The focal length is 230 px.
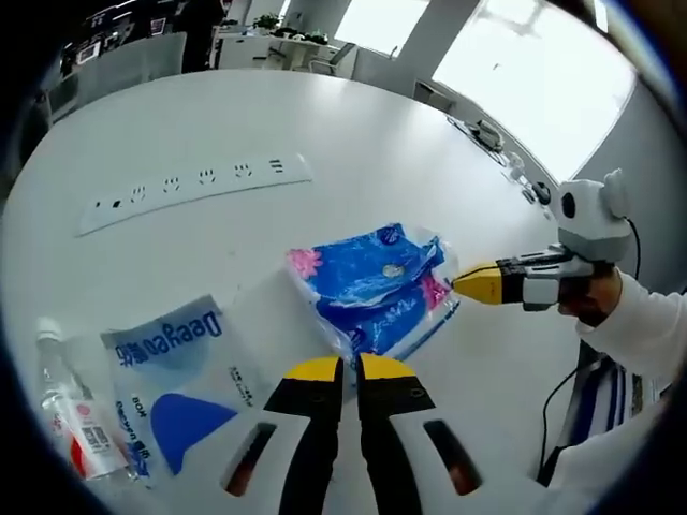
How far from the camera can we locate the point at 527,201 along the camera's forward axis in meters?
0.714

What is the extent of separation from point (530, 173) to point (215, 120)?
2.195m

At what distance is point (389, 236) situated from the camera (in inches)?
7.74

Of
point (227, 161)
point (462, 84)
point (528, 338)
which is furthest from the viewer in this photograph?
point (462, 84)

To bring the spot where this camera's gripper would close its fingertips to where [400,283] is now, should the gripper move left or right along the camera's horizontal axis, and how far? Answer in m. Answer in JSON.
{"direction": "right", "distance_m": 0.040}

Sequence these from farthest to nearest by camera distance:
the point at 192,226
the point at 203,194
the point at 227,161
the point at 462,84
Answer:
the point at 462,84
the point at 227,161
the point at 203,194
the point at 192,226

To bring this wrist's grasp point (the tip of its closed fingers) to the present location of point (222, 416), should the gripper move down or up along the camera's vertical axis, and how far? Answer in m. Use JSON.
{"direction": "down", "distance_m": 0.044}

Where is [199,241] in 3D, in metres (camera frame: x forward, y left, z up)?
(0.158, 0.125, 0.010)

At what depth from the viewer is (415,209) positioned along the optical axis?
295mm

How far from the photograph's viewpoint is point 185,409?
0.082m

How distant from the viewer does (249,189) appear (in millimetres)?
208

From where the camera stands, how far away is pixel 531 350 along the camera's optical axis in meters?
0.235

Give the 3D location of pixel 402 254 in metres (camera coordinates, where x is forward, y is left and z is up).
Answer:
(0.187, -0.043, 0.000)

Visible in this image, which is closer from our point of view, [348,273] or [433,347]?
[348,273]

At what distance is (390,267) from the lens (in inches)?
6.83

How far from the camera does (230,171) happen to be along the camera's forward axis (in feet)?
0.698

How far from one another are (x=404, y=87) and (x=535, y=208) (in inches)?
38.43

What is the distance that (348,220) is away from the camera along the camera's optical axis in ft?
0.768

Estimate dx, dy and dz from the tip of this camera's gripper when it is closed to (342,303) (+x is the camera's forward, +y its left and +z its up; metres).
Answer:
(0.010, 0.002, 0.021)

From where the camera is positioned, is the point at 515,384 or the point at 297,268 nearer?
the point at 297,268

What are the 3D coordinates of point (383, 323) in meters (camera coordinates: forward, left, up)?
(0.139, -0.021, -0.044)

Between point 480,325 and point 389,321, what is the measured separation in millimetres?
154

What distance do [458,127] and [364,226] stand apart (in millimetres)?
1070

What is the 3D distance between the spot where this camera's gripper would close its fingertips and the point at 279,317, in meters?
0.056

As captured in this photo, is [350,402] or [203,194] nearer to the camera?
[350,402]

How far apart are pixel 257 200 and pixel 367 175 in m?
0.158

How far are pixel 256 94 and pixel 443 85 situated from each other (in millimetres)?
2314
